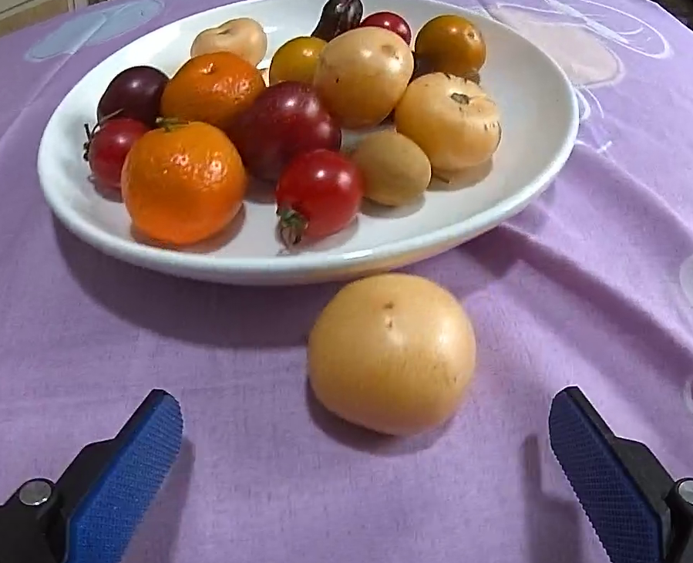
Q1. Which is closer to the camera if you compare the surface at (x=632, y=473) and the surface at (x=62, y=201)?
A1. the surface at (x=632, y=473)

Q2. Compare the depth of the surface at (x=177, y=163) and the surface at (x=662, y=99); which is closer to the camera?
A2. the surface at (x=177, y=163)

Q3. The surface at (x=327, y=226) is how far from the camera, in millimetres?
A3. 158 mm

